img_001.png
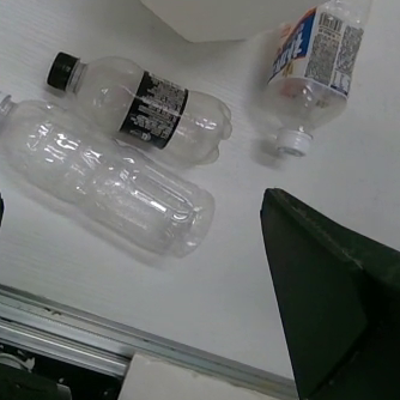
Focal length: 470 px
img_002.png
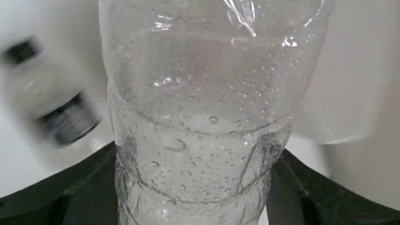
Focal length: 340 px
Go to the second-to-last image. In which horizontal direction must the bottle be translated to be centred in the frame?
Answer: Right
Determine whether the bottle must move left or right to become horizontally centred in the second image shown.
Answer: Right
